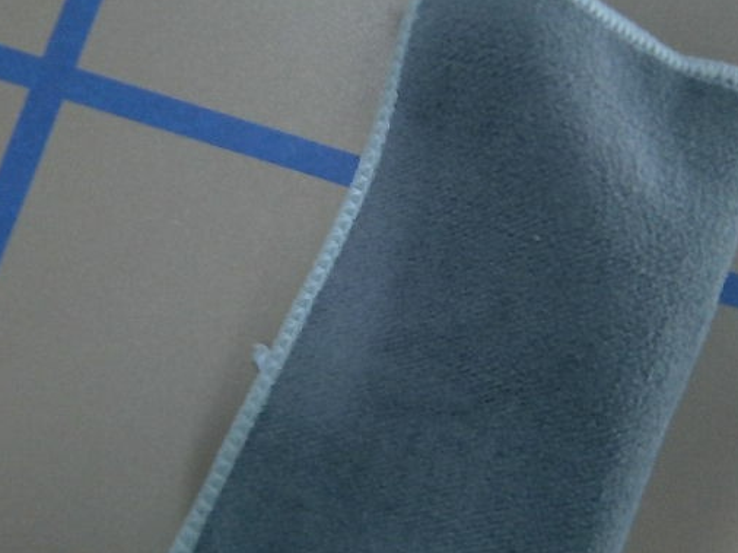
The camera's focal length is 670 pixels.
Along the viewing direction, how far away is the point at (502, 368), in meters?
roughly 0.18 meters

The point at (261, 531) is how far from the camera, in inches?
roughly 7 inches

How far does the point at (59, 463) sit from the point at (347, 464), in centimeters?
roughly 8 centimeters

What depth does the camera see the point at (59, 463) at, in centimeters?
roughly 18 centimeters

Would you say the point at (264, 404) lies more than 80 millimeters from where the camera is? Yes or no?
yes

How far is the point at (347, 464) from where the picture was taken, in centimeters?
roughly 18 centimeters

